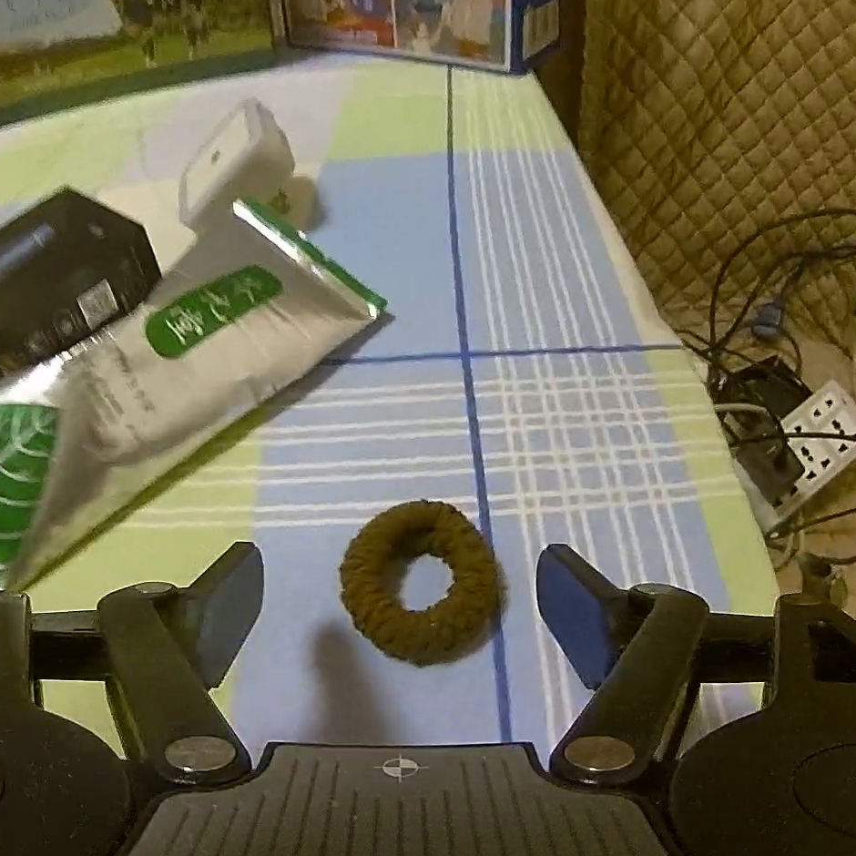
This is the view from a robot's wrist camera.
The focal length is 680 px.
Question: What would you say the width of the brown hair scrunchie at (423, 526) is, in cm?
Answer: About 4.7 centimeters.

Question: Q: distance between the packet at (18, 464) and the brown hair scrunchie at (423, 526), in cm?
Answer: About 13.5 centimeters.

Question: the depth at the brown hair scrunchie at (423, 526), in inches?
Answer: About 7.9 inches.

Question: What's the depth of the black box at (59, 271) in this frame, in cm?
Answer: About 25.7 centimeters.

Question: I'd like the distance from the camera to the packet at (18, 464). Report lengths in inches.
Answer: About 7.9 inches.

